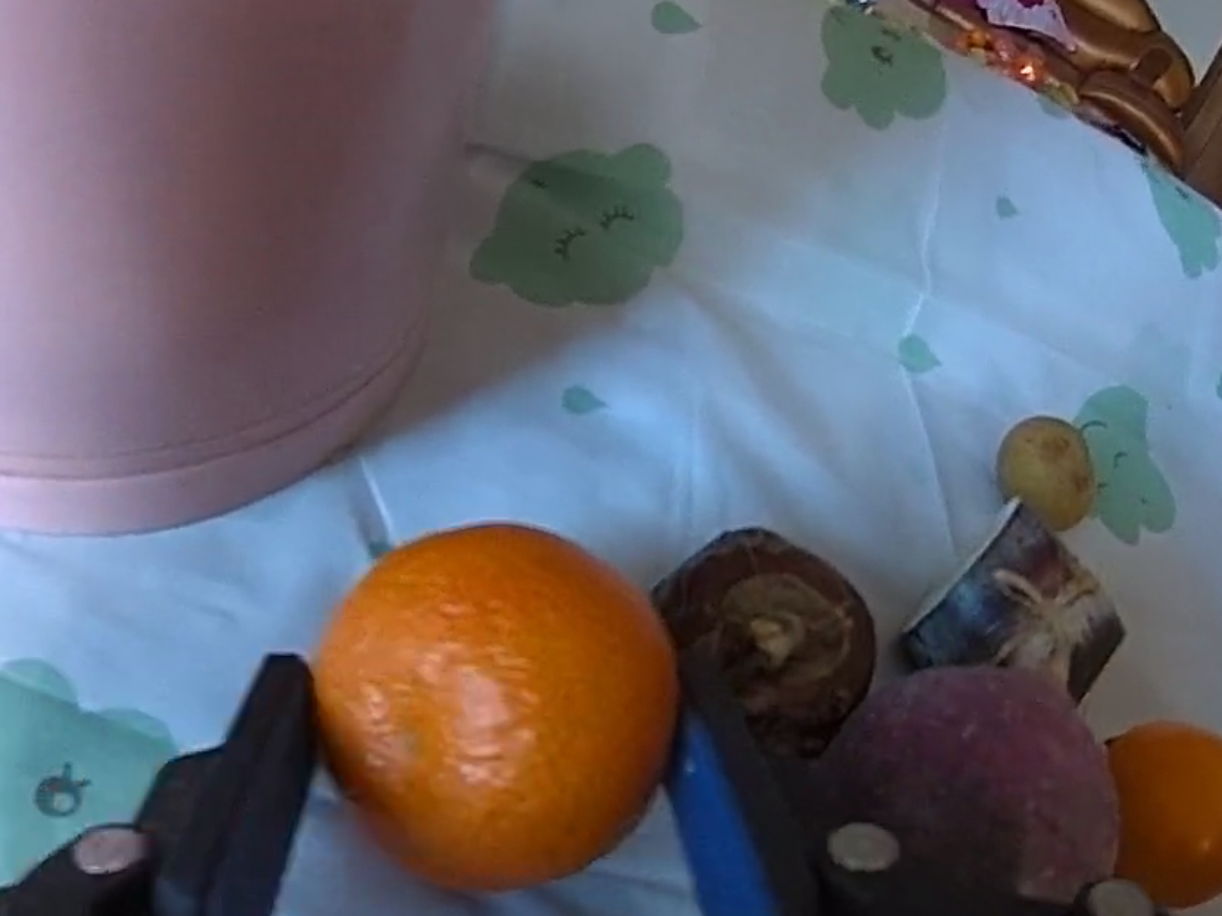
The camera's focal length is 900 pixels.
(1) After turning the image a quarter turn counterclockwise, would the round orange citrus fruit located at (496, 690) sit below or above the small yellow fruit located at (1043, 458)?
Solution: below
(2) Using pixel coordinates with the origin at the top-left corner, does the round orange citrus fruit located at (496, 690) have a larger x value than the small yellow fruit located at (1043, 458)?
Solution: no
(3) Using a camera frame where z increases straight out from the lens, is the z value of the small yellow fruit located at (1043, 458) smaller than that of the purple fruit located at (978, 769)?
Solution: no
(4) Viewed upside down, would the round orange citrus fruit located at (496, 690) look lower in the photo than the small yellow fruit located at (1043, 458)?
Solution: no
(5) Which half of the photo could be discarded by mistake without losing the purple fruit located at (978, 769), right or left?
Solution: left
